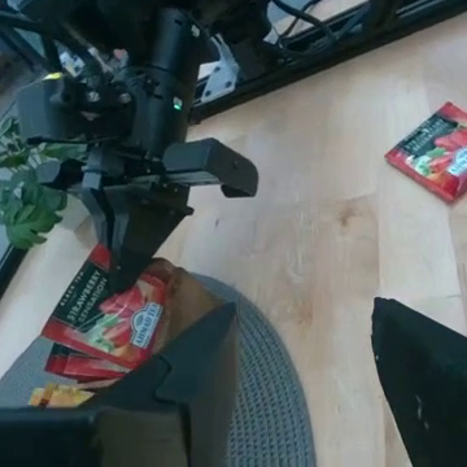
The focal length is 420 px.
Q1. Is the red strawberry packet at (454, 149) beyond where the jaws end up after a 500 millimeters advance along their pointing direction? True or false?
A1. False

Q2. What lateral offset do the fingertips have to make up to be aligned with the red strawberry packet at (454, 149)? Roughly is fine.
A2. 13 centimeters to the right

